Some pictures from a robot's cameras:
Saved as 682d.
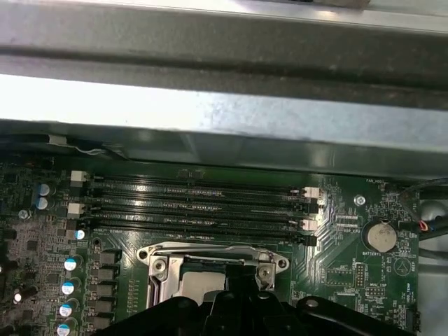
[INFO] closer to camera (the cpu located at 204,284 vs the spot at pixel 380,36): the spot at pixel 380,36
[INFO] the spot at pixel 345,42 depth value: 4 centimetres
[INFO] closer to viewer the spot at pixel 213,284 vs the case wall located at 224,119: the case wall located at 224,119
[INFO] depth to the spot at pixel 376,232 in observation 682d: 19 centimetres
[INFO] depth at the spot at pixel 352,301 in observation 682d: 19 centimetres
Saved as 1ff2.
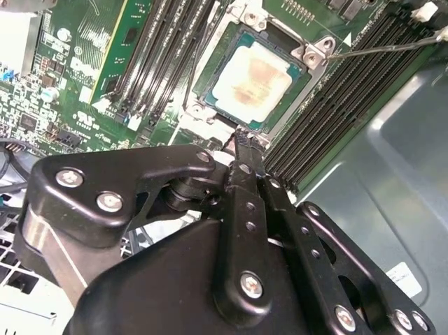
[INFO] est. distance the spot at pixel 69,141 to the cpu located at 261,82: 16 centimetres
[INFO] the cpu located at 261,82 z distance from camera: 18 centimetres
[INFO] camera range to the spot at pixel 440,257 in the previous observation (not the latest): 21 centimetres
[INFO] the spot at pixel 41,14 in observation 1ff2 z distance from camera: 17 centimetres
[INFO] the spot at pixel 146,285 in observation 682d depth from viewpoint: 18 centimetres
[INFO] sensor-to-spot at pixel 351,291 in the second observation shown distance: 10 centimetres
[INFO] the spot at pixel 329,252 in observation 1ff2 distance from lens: 11 centimetres
